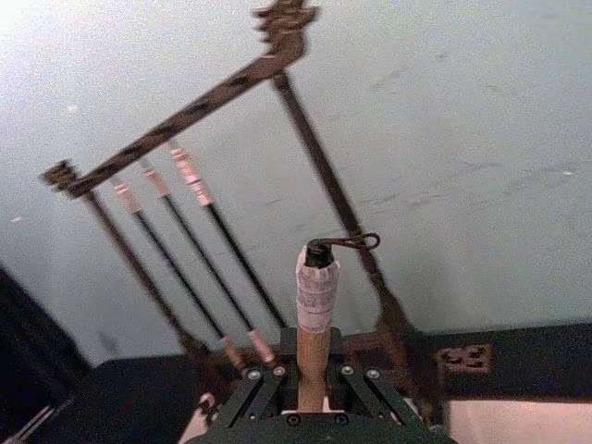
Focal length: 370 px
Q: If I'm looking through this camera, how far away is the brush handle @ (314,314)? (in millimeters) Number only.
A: 122
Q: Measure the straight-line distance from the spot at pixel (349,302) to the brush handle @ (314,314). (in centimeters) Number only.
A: 36
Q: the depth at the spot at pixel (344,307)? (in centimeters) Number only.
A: 47
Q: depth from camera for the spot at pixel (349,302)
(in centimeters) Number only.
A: 47
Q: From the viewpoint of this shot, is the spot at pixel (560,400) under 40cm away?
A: yes
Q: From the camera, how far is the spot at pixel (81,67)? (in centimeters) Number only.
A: 45
